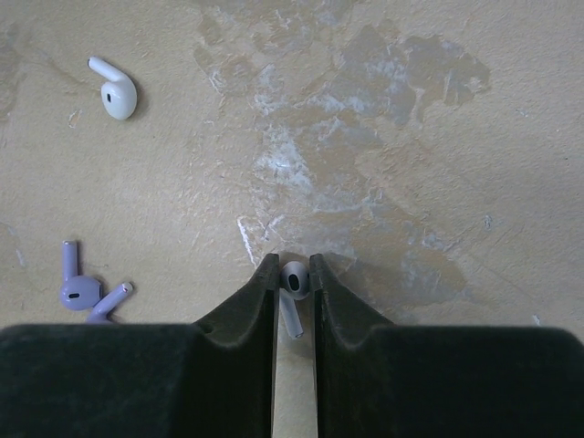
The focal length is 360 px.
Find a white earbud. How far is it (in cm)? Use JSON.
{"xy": [119, 91], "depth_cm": 15.3}
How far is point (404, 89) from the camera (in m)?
0.149
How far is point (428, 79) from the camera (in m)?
0.147
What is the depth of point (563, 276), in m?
0.141
